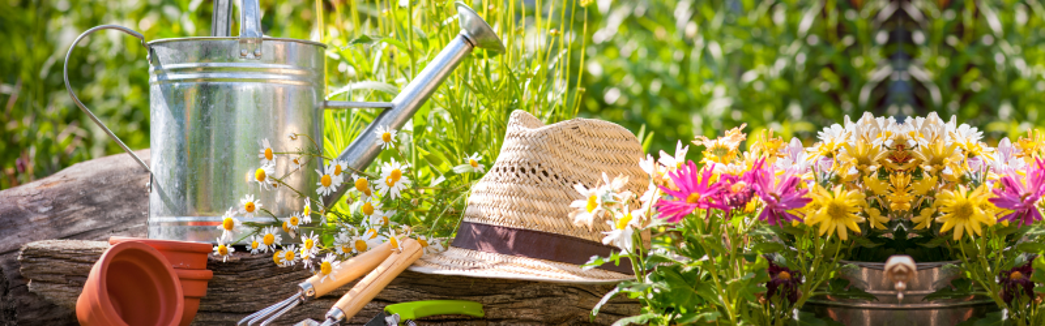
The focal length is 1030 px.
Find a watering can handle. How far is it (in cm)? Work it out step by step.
Position in the image: (81, 103)
Opposite edges: (92, 28), (150, 175)
Apparent size = √((150 - 92)² + (175 - 28)²) = 158 px
True size ≈ 19.7 cm
Distance from the camera = focal length × true size / apparent size = 1030 × 19.7 / 158 = 128.4 cm
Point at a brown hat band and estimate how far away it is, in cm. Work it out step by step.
Position in the image: (534, 245)
Opposite edges: (457, 232), (630, 260)
Apparent size = √((630 - 457)² + (260 - 232)²) = 175 px
True size ≈ 20.4 cm
Distance from the camera = focal length × true size / apparent size = 1030 × 20.4 / 175 = 120.1 cm
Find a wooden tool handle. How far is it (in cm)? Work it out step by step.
Position in the image: (352, 269)
Opposite edges: (315, 288), (391, 248)
Apparent size = √((391 - 315)² + (288 - 248)²) = 86 px
True size ≈ 9.8 cm
Distance from the camera = focal length × true size / apparent size = 1030 × 9.8 / 86 = 117.4 cm
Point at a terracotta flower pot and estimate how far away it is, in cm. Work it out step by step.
Position in the image: (175, 251)
Opposite edges: (110, 237), (205, 258)
Apparent size = √((205 - 110)² + (258 - 237)²) = 97 px
True size ≈ 11.5 cm
Distance from the camera = focal length × true size / apparent size = 1030 × 11.5 / 97 = 122.1 cm
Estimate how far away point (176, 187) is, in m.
1.30
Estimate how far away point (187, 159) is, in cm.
128.8
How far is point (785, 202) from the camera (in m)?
0.95
